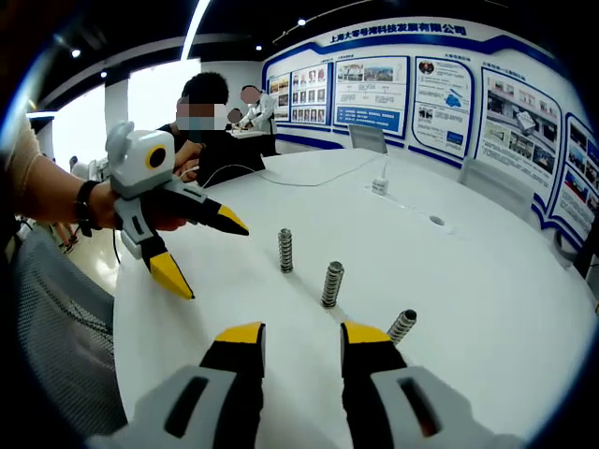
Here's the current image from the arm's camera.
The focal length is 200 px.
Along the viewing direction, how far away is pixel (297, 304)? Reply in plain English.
8.0 inches.
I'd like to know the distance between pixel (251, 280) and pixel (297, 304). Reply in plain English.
That's roughly 2.6 inches.
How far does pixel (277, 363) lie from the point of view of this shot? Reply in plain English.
That's 5.7 inches.
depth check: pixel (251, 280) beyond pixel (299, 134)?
No
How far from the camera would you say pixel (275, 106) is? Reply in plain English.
I'd say 144.6 inches.
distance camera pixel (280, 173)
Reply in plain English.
23.4 inches or so.
